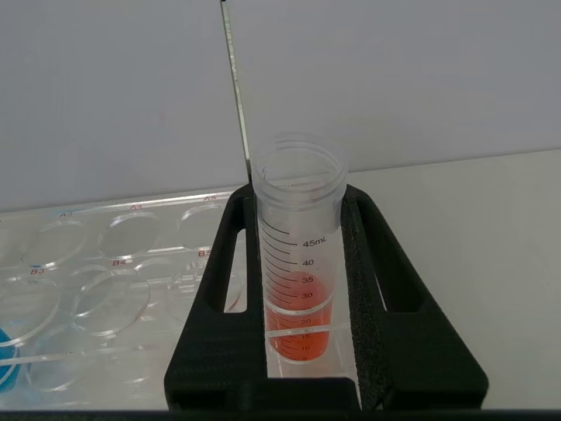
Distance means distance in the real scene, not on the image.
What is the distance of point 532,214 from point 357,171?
0.130m

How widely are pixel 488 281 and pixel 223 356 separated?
8.67 inches

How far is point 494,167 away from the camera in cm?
31.7

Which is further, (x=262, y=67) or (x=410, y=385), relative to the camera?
(x=262, y=67)

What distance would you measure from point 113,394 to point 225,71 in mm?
205

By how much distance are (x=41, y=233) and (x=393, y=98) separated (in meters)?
0.291

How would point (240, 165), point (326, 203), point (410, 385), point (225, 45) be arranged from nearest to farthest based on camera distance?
point (410, 385) → point (326, 203) → point (225, 45) → point (240, 165)

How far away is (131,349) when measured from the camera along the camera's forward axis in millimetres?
203

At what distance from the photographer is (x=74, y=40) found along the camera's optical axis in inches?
9.03

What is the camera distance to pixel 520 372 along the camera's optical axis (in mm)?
195

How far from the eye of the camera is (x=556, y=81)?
0.282 metres

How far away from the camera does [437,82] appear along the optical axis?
0.273 m

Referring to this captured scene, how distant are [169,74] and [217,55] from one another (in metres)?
0.035

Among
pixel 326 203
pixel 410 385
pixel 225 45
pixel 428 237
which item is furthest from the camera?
pixel 428 237

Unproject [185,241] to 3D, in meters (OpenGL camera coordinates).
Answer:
(-0.067, -0.022, -0.263)

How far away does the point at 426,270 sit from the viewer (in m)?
0.248

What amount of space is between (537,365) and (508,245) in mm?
87

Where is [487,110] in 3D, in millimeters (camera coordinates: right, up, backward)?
(158, 77, -292)

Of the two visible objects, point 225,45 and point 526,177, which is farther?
point 526,177

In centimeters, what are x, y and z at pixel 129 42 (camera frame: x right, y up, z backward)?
(-9.6, 10.6, -23.3)

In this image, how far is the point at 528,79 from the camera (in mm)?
279

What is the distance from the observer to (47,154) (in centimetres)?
28.2

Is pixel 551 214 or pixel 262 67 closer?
pixel 262 67
